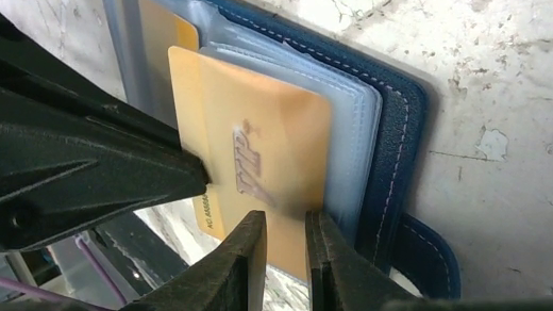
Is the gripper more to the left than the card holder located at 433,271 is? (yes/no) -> yes
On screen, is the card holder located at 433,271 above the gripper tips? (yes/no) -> no
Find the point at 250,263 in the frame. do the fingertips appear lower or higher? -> higher
